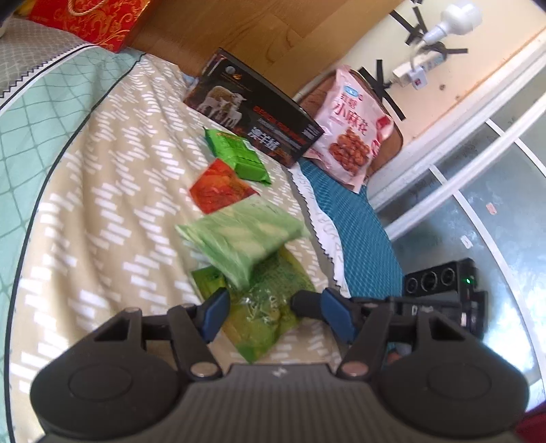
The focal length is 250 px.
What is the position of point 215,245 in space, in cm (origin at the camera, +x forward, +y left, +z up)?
(15.0, 3.8, -0.7)

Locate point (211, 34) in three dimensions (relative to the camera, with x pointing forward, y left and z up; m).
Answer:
(0.348, 0.125, 0.369)

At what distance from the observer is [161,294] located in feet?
0.426

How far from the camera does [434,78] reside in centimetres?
51.0

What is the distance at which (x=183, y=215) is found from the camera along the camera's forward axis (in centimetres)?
17.5

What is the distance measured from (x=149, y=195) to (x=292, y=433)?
16.7 cm

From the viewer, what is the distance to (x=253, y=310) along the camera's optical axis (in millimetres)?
159

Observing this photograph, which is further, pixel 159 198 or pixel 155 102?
pixel 155 102

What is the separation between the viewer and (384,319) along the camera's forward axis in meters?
0.086

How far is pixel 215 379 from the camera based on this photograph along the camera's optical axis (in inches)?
2.27

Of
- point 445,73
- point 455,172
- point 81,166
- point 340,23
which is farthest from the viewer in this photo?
point 455,172

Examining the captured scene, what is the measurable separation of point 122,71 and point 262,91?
7.32 inches

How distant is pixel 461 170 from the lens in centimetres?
55.8

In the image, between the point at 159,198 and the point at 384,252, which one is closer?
the point at 159,198

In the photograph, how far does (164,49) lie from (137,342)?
494 mm

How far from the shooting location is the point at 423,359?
0.192 ft

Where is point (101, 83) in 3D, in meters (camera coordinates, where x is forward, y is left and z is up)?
(0.179, 0.184, 0.155)

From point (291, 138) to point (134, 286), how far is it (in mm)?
310

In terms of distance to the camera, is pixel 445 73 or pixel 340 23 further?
pixel 445 73

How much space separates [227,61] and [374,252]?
1.284ft

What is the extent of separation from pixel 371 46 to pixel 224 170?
1.592ft

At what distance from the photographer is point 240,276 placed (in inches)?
5.87

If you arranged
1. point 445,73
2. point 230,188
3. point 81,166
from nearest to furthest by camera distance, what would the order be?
point 81,166
point 230,188
point 445,73
